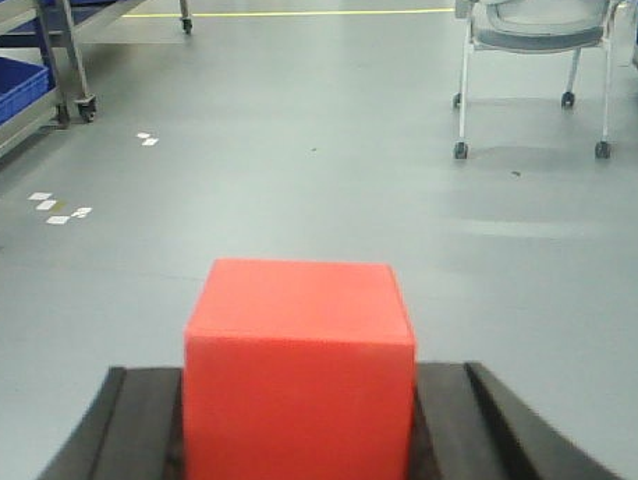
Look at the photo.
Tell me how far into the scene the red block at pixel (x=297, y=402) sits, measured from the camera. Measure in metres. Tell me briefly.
0.1 m or so.
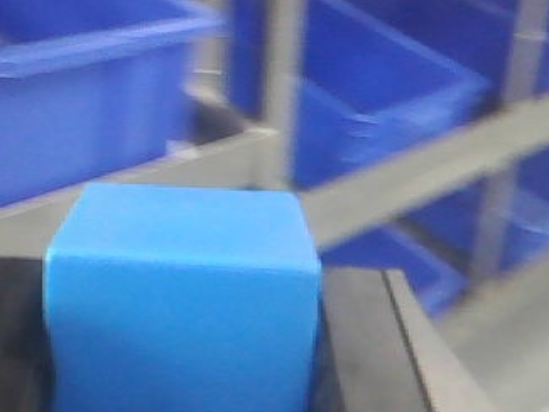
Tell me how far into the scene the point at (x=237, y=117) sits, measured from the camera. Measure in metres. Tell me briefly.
0.9 m or so.
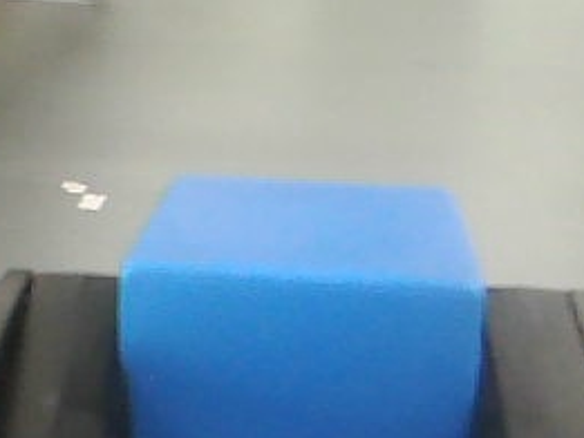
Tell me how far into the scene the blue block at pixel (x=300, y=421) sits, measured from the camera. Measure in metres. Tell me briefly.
0.1 m or so.
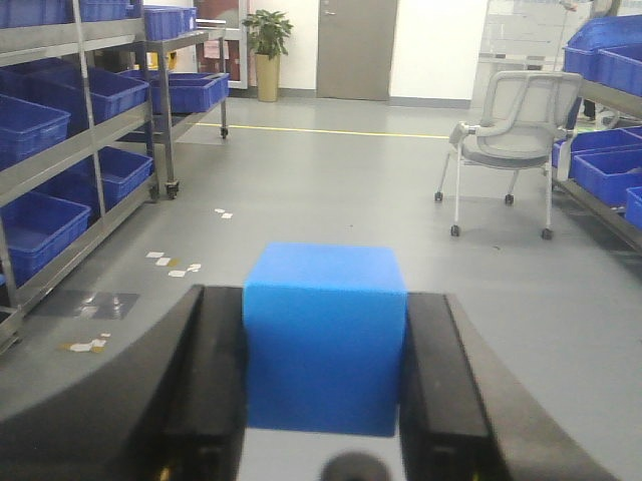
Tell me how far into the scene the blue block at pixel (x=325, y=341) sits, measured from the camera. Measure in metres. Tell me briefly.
0.1 m or so.
